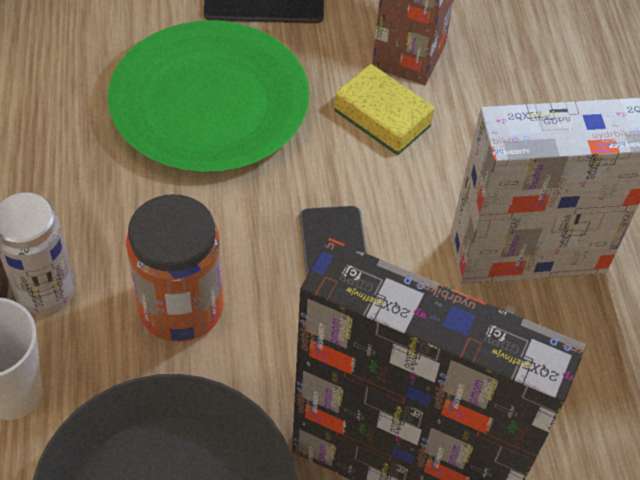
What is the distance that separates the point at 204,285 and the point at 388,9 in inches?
16.45

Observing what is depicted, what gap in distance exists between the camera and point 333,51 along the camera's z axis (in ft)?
4.502

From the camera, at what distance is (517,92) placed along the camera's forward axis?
4.417 feet

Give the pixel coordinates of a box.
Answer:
[547,190]

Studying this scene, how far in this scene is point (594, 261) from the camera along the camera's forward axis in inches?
46.39

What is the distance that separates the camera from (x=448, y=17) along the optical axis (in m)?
1.329

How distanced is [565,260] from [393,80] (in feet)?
0.989

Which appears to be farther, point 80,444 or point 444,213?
point 444,213

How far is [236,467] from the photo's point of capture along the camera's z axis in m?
1.055

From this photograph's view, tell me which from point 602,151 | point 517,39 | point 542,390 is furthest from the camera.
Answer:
point 517,39

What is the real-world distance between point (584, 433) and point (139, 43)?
2.251 feet

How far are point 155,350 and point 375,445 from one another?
0.899 ft

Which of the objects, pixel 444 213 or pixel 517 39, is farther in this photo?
pixel 517 39

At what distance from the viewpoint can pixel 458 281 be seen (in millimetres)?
1189

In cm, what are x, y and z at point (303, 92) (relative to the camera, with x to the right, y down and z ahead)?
(-1.9, -17.4, 130.6)

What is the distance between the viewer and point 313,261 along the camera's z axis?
3.891ft

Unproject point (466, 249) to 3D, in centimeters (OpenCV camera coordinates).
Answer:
(15.2, 1.0, 114.9)

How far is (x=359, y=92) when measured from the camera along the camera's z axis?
4.231 ft
